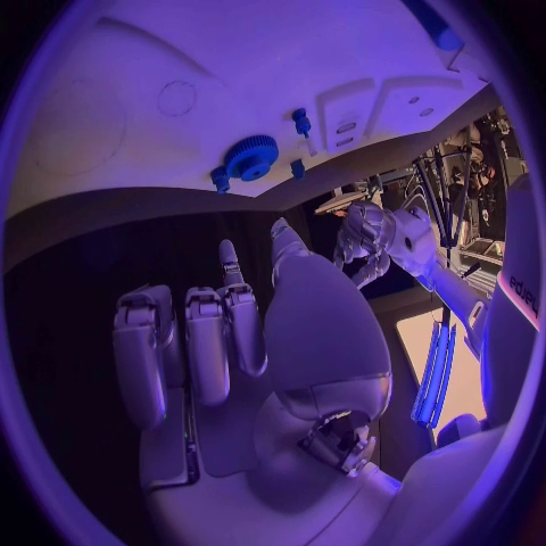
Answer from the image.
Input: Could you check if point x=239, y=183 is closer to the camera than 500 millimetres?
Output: Yes.
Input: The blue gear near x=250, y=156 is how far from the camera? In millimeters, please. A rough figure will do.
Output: 134 millimetres.
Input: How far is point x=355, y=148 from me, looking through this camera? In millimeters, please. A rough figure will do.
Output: 209 millimetres.
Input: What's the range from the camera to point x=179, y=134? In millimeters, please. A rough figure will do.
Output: 82 millimetres.
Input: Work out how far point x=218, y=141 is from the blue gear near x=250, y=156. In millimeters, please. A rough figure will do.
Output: 34 millimetres.
